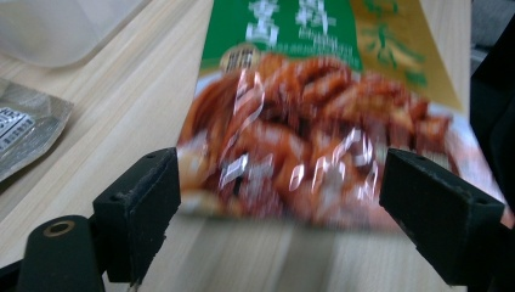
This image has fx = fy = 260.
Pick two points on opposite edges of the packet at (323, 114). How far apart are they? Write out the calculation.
True size ≈ 16.2 cm
Endpoints: (187, 114), (462, 114)
Apparent size = 462 − 187 = 275 px
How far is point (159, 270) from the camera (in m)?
0.112
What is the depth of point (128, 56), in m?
0.169
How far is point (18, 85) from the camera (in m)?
0.139
